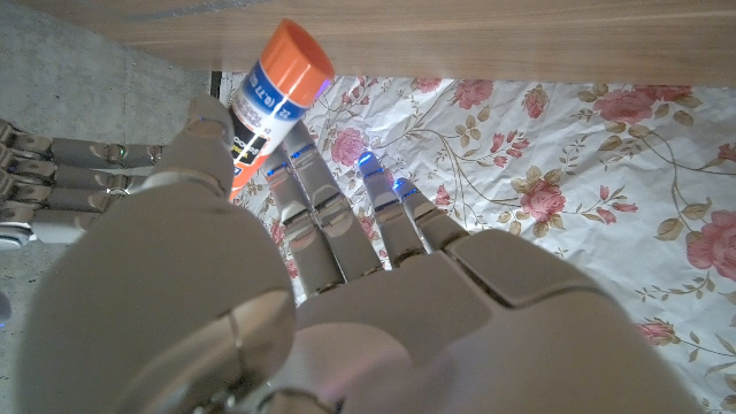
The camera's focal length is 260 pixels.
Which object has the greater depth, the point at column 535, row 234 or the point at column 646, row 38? The point at column 535, row 234.
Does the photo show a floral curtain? Yes.
